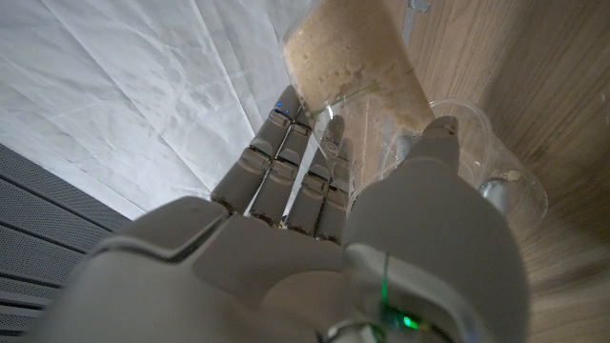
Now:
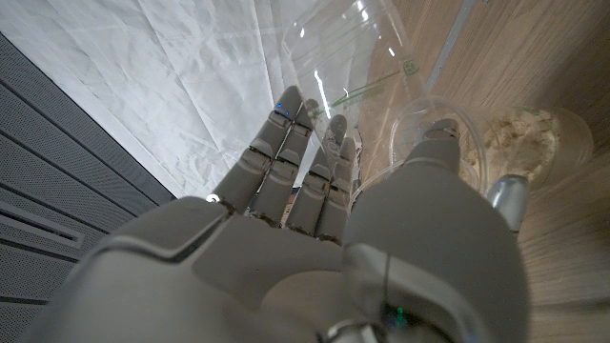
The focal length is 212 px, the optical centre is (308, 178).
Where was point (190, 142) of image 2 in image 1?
[182, 193]
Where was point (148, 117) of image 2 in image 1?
[138, 179]
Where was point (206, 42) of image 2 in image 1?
[180, 98]
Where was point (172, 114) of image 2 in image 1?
[160, 171]
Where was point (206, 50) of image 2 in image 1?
[182, 105]
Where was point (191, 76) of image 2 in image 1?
[172, 132]
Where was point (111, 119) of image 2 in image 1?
[103, 189]
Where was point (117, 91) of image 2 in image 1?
[104, 162]
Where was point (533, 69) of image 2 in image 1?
[479, 65]
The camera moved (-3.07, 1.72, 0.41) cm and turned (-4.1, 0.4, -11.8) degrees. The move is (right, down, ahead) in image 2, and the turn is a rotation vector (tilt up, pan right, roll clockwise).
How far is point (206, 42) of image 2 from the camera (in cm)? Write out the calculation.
Match in image 1: (180, 98)
Lens distortion: small, but non-square pixels can throw off triangulation
Depth ≈ 51.4 cm
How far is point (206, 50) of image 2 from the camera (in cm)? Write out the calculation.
Match in image 1: (182, 105)
Lens distortion: small, but non-square pixels can throw off triangulation
Depth ≈ 52.7 cm
